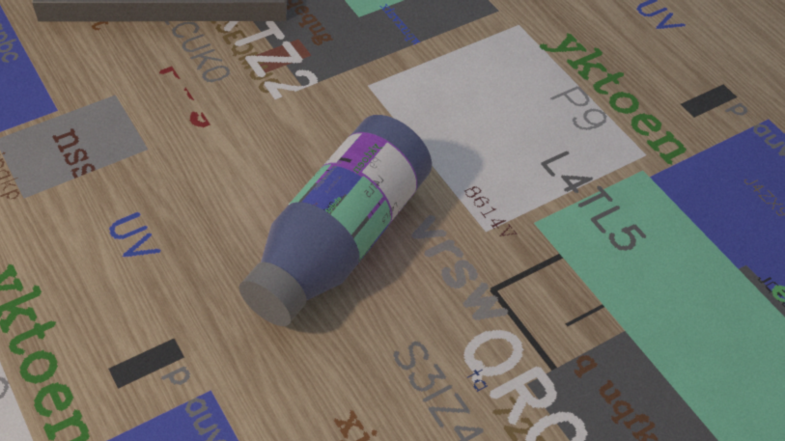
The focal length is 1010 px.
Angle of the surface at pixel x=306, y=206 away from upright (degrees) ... 73
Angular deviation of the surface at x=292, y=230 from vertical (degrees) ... 63
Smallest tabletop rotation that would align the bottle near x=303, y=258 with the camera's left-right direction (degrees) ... 58
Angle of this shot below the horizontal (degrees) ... 52
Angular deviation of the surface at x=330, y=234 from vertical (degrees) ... 59
